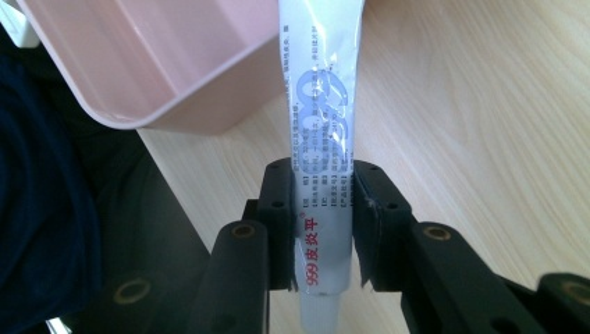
which nearer the tube located at (320, 139) vs pixel (540, 86): The tube located at (320, 139).
Distance (pixel (465, 195), the tube located at (320, 139)): 21.8 cm.
pixel (256, 255) depth from viewpoint: 6.5 cm.
pixel (461, 64)/pixel (344, 123) closer to camera: Pixel (344, 123).
pixel (465, 195) camera depth: 25.7 cm.
distance from camera to pixel (375, 61): 25.6 cm.
